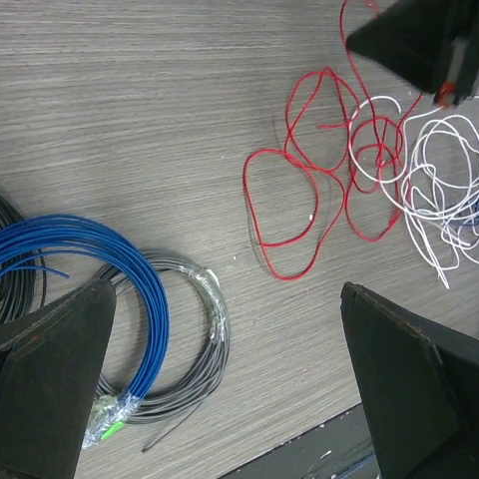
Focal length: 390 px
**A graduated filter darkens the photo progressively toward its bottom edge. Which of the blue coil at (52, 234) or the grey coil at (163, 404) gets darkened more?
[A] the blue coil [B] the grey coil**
[B]

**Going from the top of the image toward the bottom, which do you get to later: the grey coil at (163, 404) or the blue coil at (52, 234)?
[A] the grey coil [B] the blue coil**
[A]

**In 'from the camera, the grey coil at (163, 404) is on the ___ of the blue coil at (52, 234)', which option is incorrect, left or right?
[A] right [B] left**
[B]

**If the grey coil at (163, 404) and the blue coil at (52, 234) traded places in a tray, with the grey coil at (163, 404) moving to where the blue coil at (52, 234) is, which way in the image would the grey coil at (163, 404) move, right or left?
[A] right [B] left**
[B]

